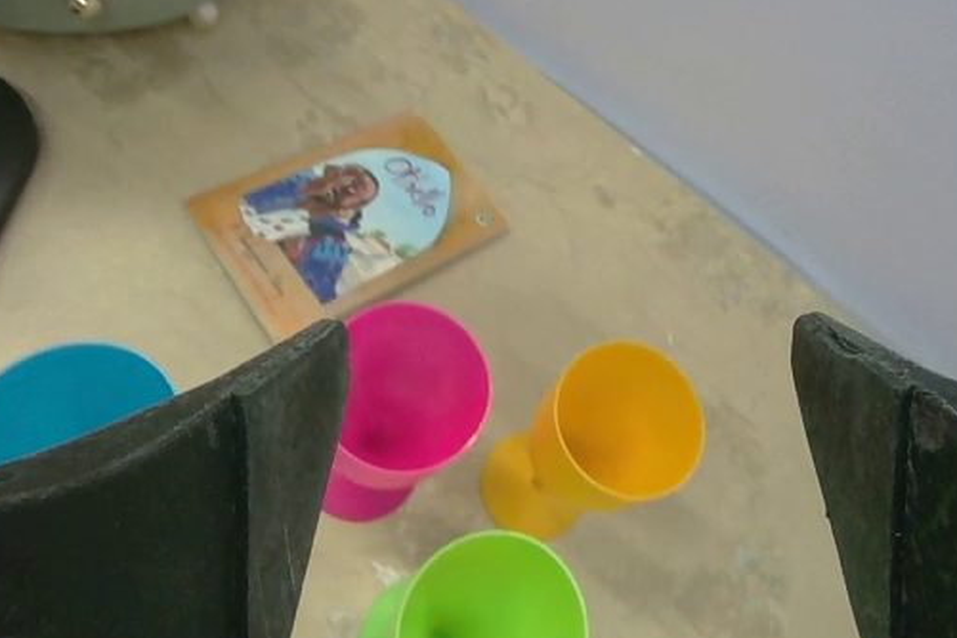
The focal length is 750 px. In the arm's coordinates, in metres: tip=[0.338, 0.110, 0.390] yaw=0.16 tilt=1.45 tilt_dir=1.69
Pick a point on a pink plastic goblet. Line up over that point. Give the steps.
Pink plastic goblet: at (423, 381)
Where the gripper would land: (353, 577)
Gap right in the picture ≈ 0.013 m
Gap up in the picture ≈ 0.087 m
Picture right, in the arm's axes = (cos(yaw), sin(yaw)) = (cos(0.16), sin(0.16)) = (0.987, 0.159)
Picture up, in the arm's axes = (-sin(yaw), cos(yaw)) = (-0.159, 0.987)
Move = gap right × picture right + gap up × picture up = 0.013 × (0.987, 0.159) + 0.087 × (-0.159, 0.987) = (-0.001, 0.088) m
Target = tip + move = (0.338, 0.110) + (-0.001, 0.088) = (0.337, 0.198) m
Length of the move = √((-0.001)² + 0.088²) = 0.088 m
Lined up to begin with (within 0.02 m)? 0.088 ≥ 0.02, so no
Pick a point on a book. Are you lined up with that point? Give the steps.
Book: at (319, 233)
Where the gripper would land: (353, 577)
Gap right in the picture ≈ -0.057 m
Gap up in the picture ≈ 0.226 m
Picture right, in the arm's axes = (cos(yaw), sin(yaw)) = (cos(0.16), sin(0.16)) = (0.987, 0.159)
Picture up, in the arm's axes = (-sin(yaw), cos(yaw)) = (-0.159, 0.987)
Move = gap right × picture right + gap up × picture up = -0.057 × (0.987, 0.159) + 0.226 × (-0.159, 0.987) = (-0.092, 0.214) m
Target = tip + move = (0.338, 0.110) + (-0.092, 0.214) = (0.246, 0.324) m
Length of the move = √((-0.092)² + 0.214²) = 0.233 m
Lined up (within 0.02 m)? 0.233 ≥ 0.02, so no
